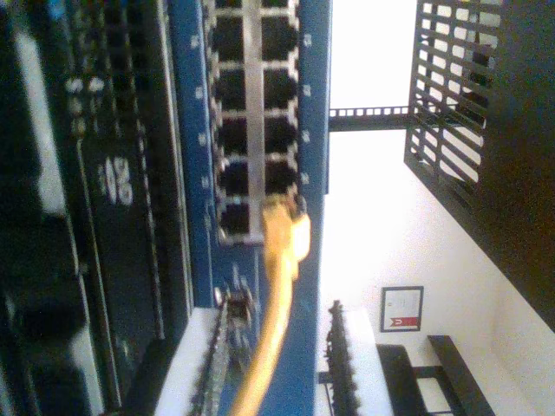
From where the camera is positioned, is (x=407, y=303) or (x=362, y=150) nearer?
(x=362, y=150)

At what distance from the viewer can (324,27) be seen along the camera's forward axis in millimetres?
146

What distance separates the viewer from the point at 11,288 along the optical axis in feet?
0.521

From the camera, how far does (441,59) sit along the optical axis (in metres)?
0.496

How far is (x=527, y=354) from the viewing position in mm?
3934

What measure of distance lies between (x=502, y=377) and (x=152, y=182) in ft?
15.057

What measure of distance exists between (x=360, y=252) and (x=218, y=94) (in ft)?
12.847

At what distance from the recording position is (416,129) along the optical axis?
57.6 centimetres

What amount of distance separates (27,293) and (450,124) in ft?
1.314

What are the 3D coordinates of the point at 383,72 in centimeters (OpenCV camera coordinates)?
(54.8, -73.4, 291.1)

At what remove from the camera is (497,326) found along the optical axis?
4385 millimetres

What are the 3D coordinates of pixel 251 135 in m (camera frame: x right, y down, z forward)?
(-0.010, -0.021, 0.157)

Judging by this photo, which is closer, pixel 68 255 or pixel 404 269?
pixel 68 255

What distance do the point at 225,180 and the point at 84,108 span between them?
46 millimetres

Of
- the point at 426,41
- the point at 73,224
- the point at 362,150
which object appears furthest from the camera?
the point at 362,150

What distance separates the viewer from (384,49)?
9.402ft

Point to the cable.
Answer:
(275, 286)

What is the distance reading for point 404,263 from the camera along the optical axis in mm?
4076
